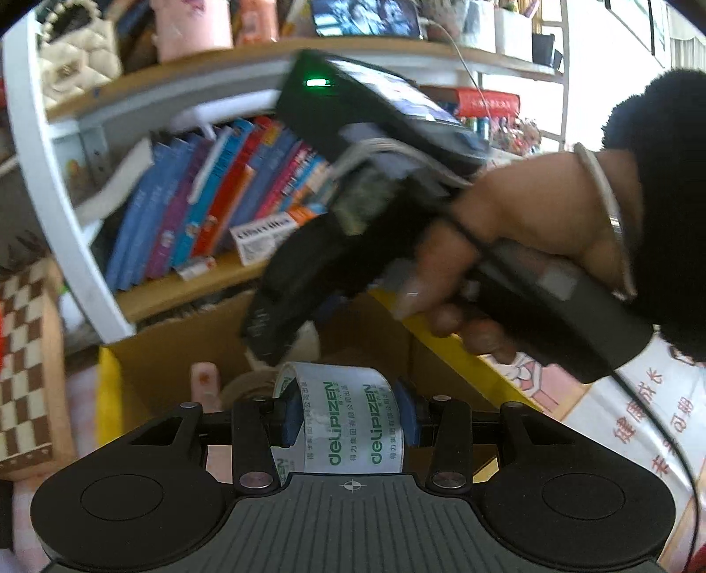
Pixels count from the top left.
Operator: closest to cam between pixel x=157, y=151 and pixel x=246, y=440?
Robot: The closer one is pixel x=246, y=440.
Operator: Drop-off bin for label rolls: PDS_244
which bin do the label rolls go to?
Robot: They go to bin PDS_244.
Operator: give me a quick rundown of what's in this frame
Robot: A black gripper at the bottom is holding a roll of white labels with green print over an open box. A hand wearing a silver bangle holds another black device with a green light on the right. Behind them is a shelf unit with books and assorted items, plus a checkered board at the left edge.
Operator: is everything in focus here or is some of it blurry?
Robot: The gripper at the bottom is fairly sharp, but the hand and the device it's holding are blurry.
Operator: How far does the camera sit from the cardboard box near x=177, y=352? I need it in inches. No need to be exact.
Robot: 10 in from the camera.
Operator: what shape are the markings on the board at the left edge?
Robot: They're squares in a checkered pattern.
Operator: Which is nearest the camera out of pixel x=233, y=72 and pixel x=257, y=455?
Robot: Pixel x=257, y=455 is nearer the lens.
